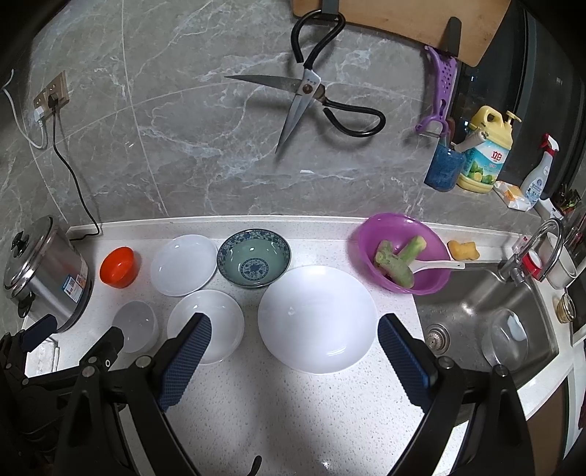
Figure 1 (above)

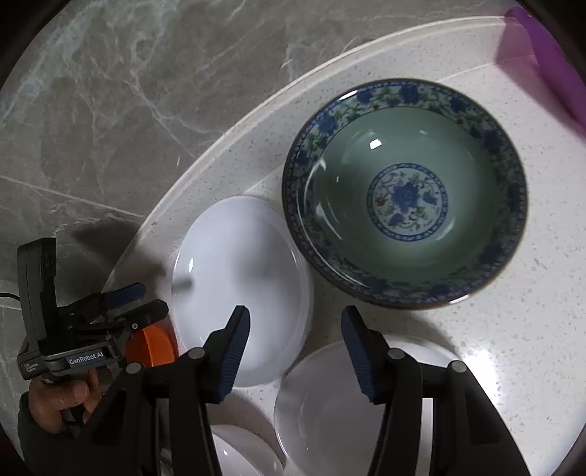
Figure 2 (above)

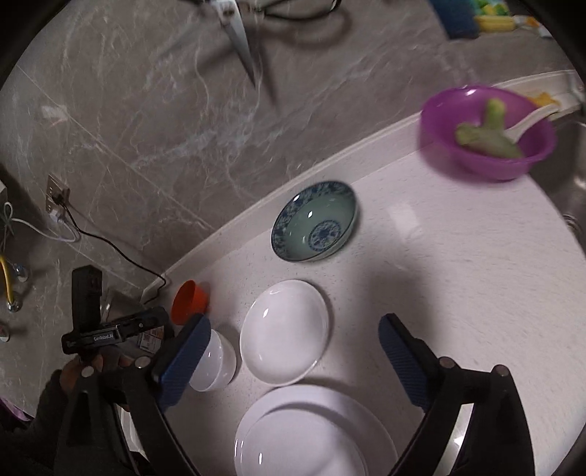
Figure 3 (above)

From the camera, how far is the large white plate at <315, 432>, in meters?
0.203
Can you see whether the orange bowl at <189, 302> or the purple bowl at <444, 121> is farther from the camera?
orange bowl
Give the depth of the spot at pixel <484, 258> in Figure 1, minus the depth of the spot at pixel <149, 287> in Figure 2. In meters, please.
0.204
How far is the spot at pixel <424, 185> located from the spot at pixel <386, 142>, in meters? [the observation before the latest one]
0.043
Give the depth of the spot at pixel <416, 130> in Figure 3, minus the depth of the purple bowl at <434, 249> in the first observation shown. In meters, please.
-0.128
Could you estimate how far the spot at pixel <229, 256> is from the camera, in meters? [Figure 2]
0.214
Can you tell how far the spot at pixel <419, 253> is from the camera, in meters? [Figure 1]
0.441
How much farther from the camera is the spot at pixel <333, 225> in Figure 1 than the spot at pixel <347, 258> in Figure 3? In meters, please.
0.176
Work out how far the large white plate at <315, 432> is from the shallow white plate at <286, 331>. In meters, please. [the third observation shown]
0.151
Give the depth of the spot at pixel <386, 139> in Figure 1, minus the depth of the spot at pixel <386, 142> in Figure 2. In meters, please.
0.199
